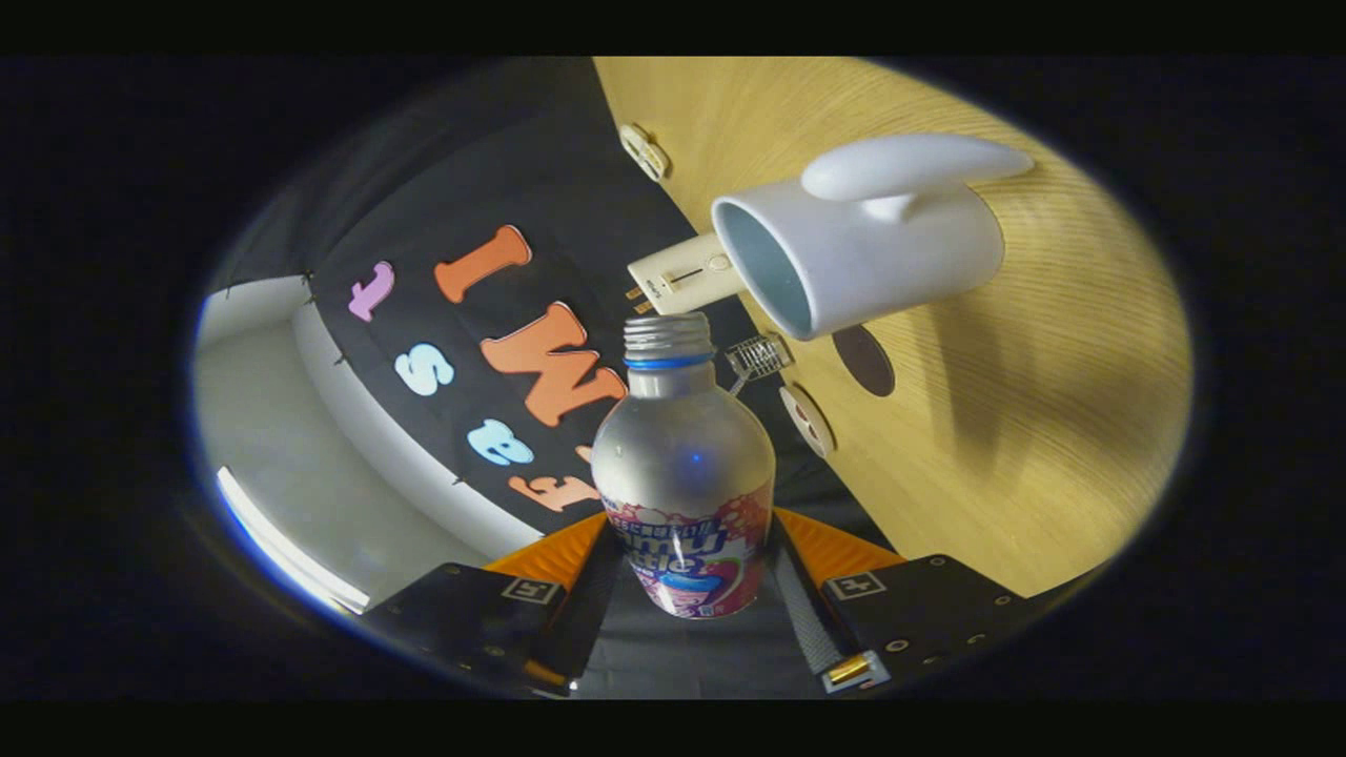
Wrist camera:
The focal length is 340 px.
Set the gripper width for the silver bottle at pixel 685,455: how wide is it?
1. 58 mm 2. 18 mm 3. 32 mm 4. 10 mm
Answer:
1
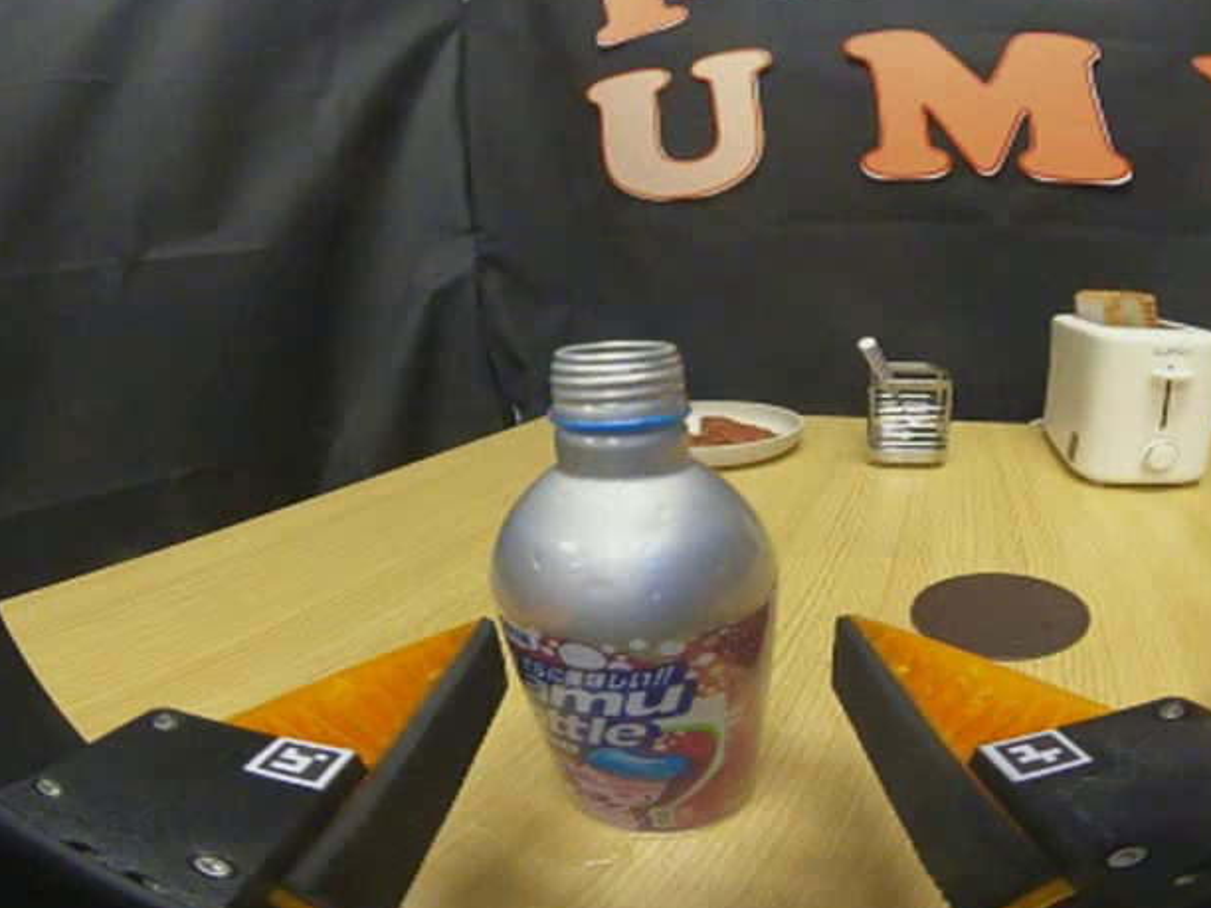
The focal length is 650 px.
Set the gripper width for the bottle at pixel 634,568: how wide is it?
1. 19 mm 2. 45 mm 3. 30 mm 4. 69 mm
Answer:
4
